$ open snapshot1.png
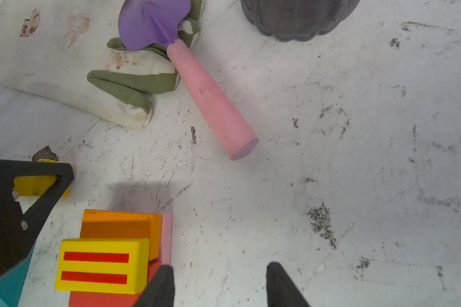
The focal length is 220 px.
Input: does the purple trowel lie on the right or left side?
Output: Left
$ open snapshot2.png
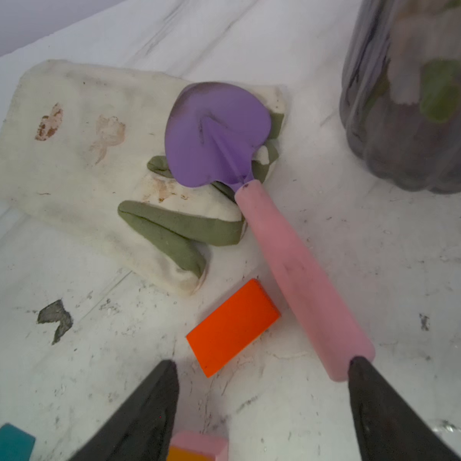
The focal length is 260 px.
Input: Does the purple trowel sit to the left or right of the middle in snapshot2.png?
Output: Right
